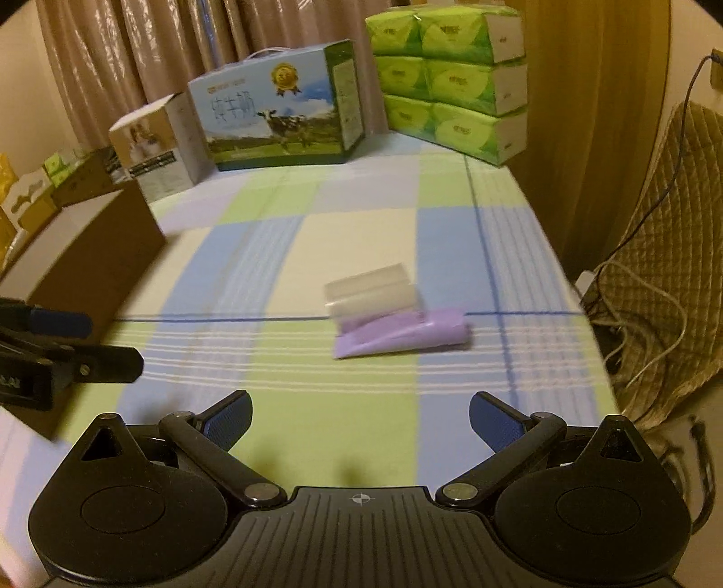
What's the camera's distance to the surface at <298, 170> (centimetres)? 53 cm or so.
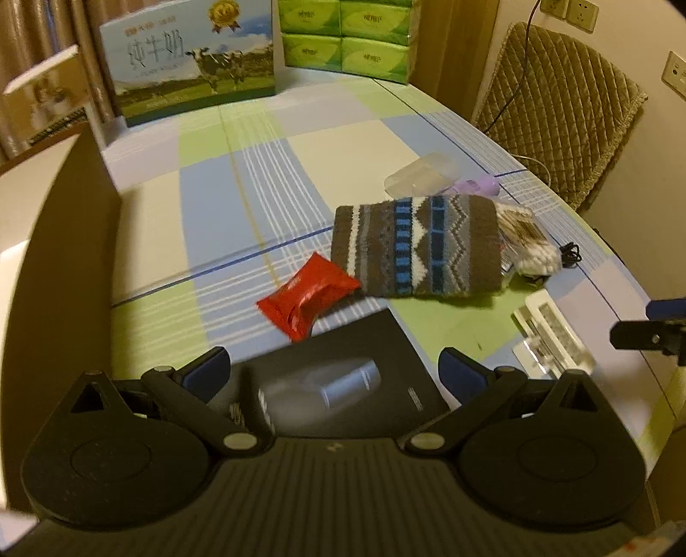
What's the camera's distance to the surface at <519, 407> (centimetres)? 8 cm or so.
